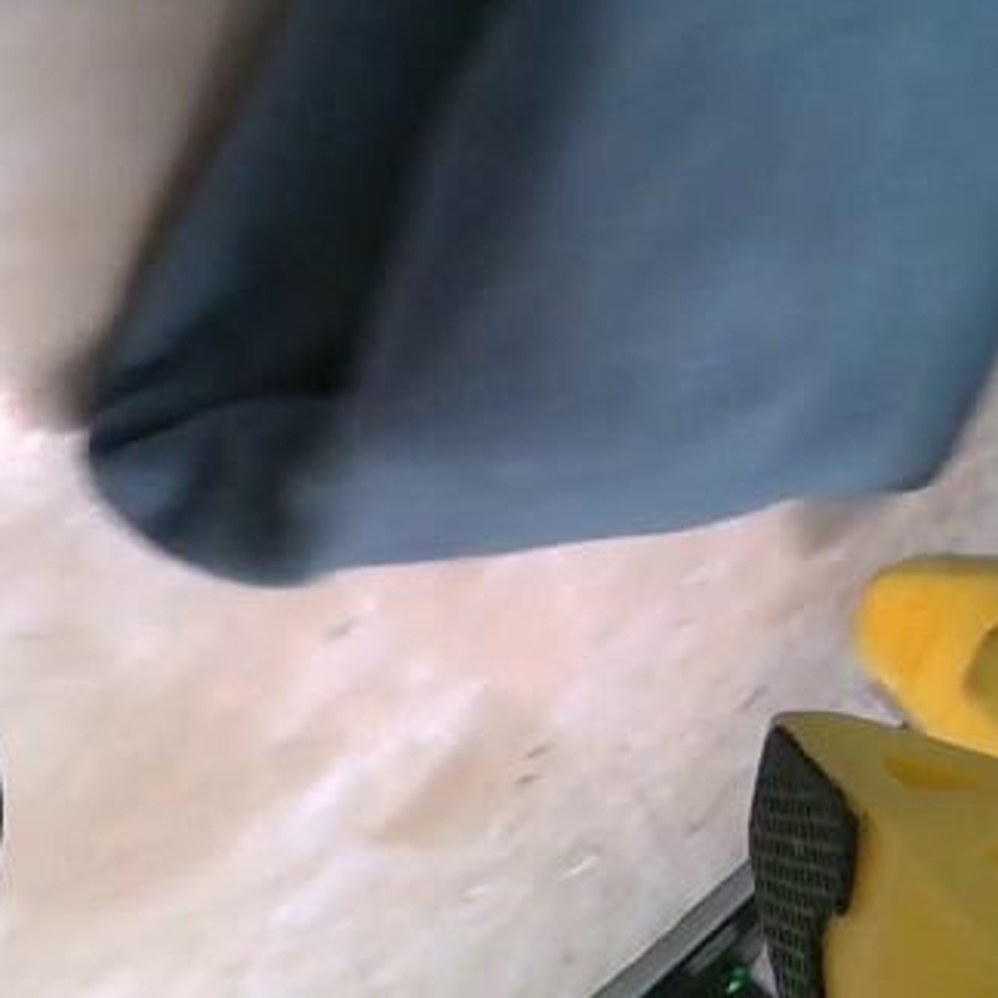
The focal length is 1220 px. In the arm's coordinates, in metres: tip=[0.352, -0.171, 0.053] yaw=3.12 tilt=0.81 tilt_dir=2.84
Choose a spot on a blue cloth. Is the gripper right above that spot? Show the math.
Blue cloth: pixel (540, 90)
Going straight down, the gripper lands at: (131, 550)
Gap right in the image ≈ 0.043 m
Gap up in the image ≈ 0.035 m
Image right, in the arm's axes = (cos(yaw), sin(yaw)) = (cos(3.12), sin(3.12)) = (-1.000, 0.022)
Image up, in the arm's axes = (-sin(yaw), cos(yaw)) = (-0.022, -1.000)
Move = gap right × image right + gap up × image up = 0.043 × (-1.000, 0.022) + 0.035 × (-0.022, -1.000) = (-0.044, -0.034) m
Target = tip + move = (0.352, -0.171) + (-0.044, -0.034) = (0.308, -0.205) m
Distance to move = √((-0.044)² + (-0.034)²) = 0.056 m
Lined up (within 0.02 m)? 0.056 ≥ 0.02, so no
